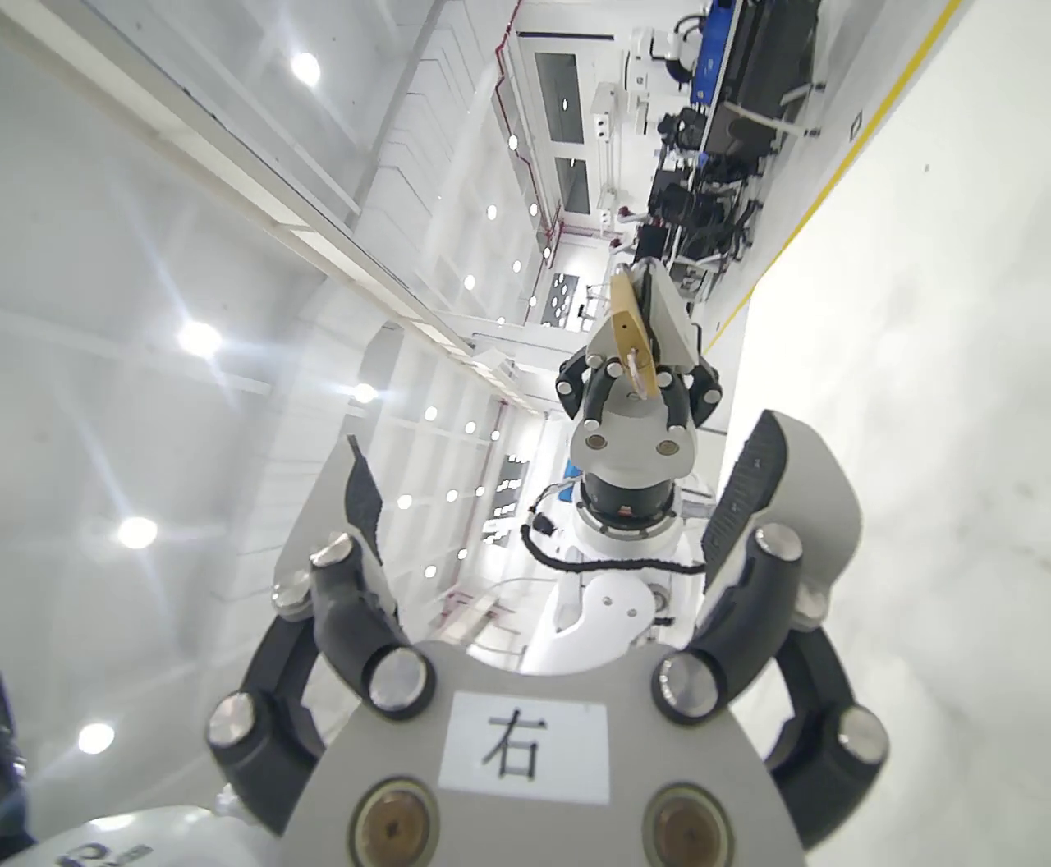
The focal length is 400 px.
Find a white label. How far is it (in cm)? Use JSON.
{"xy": [505, 745], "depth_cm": 5.9}
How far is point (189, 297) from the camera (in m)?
2.941
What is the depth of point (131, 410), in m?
2.730
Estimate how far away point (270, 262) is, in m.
3.592
